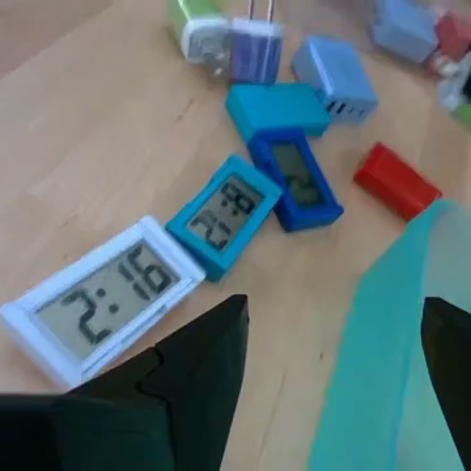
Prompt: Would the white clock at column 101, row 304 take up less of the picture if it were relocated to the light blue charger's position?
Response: Yes.

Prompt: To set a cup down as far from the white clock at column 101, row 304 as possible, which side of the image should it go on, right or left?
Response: Right.

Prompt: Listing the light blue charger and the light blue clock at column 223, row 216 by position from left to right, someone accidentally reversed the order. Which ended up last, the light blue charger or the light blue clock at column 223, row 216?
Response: The light blue clock.

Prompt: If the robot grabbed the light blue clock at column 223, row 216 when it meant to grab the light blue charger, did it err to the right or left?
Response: Left.

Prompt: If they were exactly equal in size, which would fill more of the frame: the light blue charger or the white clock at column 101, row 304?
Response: The white clock.

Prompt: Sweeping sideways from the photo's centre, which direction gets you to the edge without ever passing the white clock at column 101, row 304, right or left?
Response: Right.

